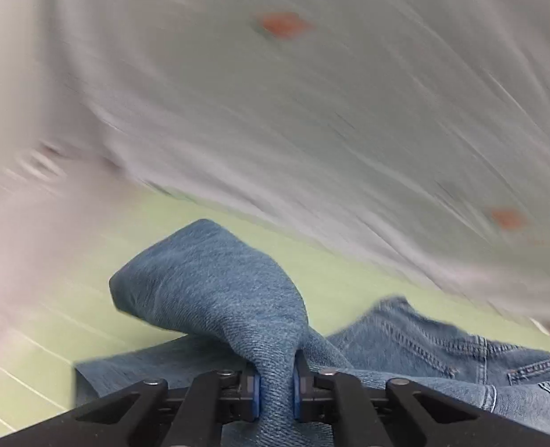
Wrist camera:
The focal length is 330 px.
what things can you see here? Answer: i can see some blue denim clothing, a black gripper, a green surface with pale lines and a whitish sheet with orange-red patches.
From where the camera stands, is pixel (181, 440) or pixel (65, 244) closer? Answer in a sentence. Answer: The nearer one is pixel (181, 440).
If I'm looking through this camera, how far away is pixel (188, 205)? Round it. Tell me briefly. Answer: Close to 0.51 m.
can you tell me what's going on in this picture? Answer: a black gripper is pinching a fold of blue denim clothing above a light green surface with pale lines, with a wrinkled whitish sheet behind it.
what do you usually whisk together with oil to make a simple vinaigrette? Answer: vinegar
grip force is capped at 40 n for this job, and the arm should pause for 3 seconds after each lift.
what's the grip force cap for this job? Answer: the grip force is capped at 40 n.
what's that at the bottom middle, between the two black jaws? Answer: it's a bunched-up fold of blue denim.
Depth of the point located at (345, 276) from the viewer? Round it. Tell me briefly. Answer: 0.47 m from the camera.
